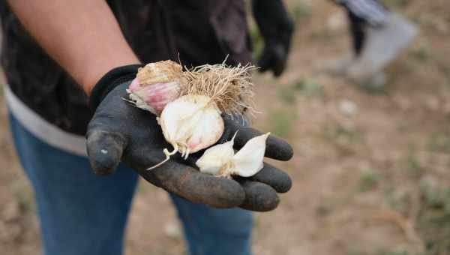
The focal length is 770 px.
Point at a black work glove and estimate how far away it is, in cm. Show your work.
Location: (175, 172)
Edge pixels: (93, 117), (277, 196)
Span in pixels = sqrt((277 - 93)^2 + (196 - 117)^2) = 200 px
Actual span ≈ 15.9 cm
Depth = focal length * actual span / span in pixels = 770 * 15.9 / 200 = 61.2 cm
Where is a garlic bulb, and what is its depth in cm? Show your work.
Location: (190, 124)
Edge pixels: (148, 169), (215, 104)
Span in pixels = sqrt((215 - 148)^2 + (169 - 104)^2) = 93 px
Actual span ≈ 7.8 cm
Depth = focal length * actual span / span in pixels = 770 * 7.8 / 93 = 64.6 cm
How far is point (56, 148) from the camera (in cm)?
75.1
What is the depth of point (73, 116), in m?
0.731
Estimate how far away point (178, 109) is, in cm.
64.9
